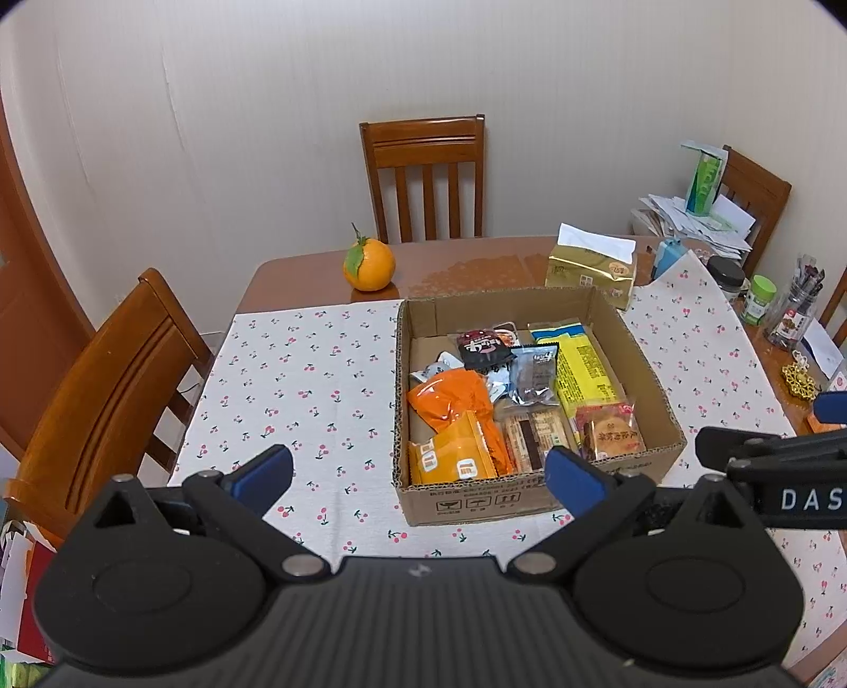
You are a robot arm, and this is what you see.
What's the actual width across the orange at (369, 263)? 74 mm.
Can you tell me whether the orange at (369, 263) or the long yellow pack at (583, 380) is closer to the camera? The long yellow pack.
